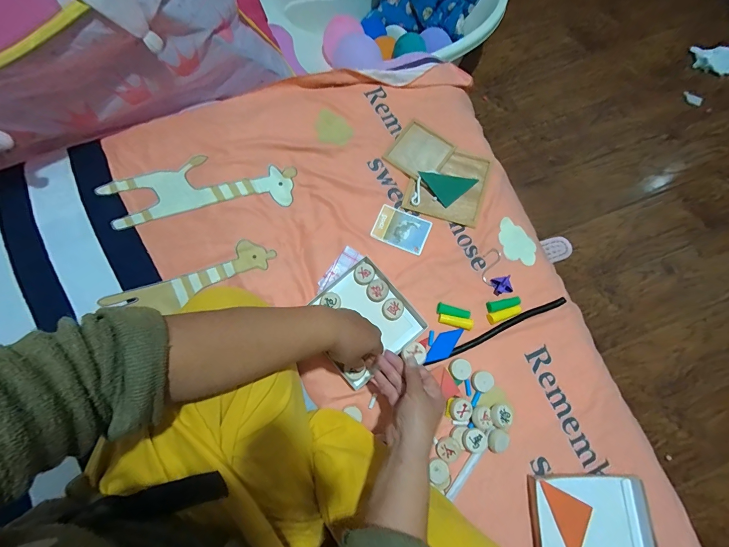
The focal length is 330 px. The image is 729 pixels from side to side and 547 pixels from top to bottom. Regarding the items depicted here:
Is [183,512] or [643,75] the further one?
[643,75]

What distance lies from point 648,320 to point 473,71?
1058 millimetres

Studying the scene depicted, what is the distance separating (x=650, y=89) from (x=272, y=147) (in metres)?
1.49

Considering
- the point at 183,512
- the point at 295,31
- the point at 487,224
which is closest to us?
the point at 183,512

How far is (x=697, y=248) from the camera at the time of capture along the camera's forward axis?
1.11m

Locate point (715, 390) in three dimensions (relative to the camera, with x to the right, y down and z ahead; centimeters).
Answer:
(106.4, 35.4, 99.1)

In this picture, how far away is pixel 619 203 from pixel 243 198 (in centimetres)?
124.6

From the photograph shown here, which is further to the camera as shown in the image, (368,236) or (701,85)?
(701,85)

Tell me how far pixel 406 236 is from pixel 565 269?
2.474 ft

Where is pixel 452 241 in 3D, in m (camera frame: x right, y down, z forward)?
(0.163, -0.059, 0.608)

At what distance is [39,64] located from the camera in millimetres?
473

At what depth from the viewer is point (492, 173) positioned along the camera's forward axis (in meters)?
0.64

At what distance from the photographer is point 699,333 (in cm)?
103.5

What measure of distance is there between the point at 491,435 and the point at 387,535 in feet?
0.91

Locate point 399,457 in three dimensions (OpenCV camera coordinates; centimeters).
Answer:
(4.0, 21.1, 37.6)

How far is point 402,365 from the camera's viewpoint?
1.575ft

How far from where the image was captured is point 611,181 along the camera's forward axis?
1.16 meters

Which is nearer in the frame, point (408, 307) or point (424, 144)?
point (408, 307)

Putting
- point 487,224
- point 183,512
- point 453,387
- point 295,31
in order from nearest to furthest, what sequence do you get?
point 183,512, point 453,387, point 487,224, point 295,31

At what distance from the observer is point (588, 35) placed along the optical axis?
4.303 ft

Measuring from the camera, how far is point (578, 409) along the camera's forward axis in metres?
0.55

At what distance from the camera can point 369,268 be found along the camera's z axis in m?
0.58

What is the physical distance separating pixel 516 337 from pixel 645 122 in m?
1.22
